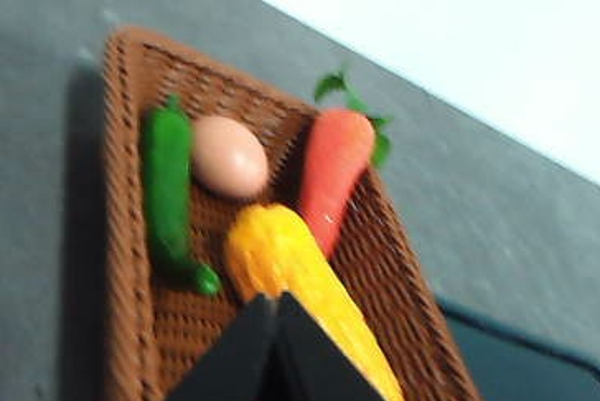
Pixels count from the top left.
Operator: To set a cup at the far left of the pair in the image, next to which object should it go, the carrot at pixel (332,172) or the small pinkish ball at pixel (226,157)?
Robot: the small pinkish ball
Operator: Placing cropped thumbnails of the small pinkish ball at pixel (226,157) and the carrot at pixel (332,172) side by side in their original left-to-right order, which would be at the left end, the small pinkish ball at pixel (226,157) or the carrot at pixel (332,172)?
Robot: the small pinkish ball
